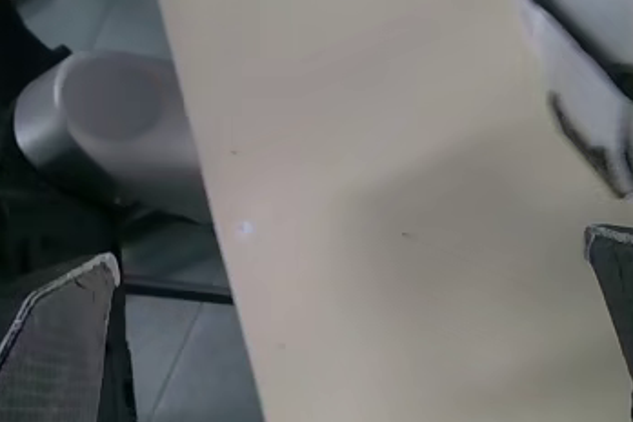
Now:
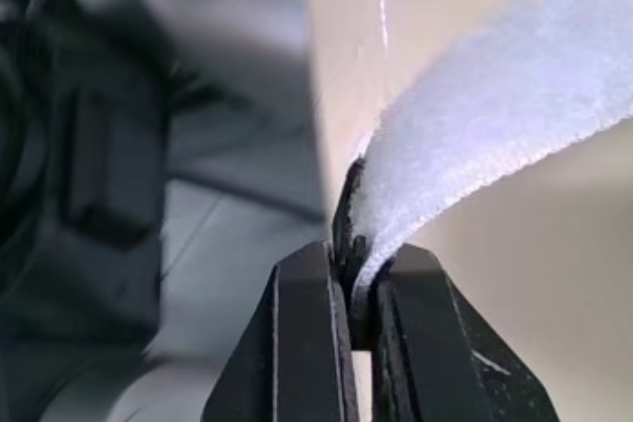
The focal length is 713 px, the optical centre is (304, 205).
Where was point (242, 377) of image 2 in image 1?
on the gripper
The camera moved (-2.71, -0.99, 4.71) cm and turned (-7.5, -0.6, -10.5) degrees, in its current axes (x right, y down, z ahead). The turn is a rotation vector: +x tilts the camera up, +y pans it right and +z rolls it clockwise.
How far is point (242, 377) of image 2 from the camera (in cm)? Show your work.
Match in image 1: it moves with the camera, so can't triangulate
Depth by eye ~ 7.2 cm
